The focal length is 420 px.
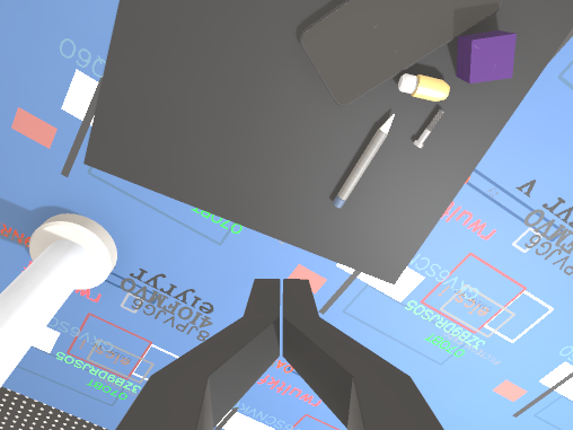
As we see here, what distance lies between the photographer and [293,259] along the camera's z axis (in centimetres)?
47.8

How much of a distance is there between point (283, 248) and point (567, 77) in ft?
1.040

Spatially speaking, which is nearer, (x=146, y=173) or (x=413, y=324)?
(x=146, y=173)

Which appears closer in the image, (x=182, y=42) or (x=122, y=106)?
(x=182, y=42)

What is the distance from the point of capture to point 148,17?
14.42 inches

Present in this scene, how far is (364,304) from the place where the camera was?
50.4 centimetres

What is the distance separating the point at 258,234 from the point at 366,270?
12.9cm

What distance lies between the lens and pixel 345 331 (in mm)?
525

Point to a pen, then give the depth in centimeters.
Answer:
(362, 163), 41.1 centimeters

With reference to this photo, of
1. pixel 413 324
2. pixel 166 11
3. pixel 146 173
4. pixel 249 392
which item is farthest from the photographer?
pixel 249 392

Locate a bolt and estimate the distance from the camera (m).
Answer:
(428, 130), 0.397 m

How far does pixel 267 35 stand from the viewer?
0.370m

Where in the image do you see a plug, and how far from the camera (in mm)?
(424, 87), 367 mm

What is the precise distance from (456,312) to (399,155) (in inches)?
8.54

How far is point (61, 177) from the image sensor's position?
44.1 cm

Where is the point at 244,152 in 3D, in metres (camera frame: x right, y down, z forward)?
(-0.042, -0.062, 0.421)

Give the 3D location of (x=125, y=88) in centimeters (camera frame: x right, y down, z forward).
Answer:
(-15.1, -11.9, 39.5)

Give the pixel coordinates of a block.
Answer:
(485, 56)

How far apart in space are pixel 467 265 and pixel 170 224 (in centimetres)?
33.5

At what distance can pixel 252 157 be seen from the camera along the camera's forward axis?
1.386 ft

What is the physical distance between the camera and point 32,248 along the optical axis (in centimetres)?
45.8
